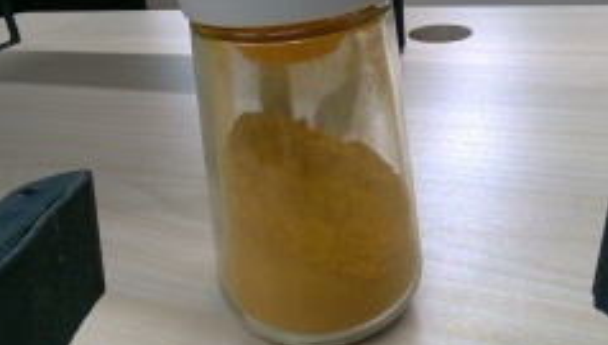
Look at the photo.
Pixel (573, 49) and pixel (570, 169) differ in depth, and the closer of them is pixel (570, 169).
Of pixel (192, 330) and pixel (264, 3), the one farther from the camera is pixel (192, 330).
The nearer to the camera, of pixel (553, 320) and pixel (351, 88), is pixel (351, 88).
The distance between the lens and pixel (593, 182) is 23.3 centimetres.
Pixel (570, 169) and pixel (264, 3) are 18.0 centimetres apart.
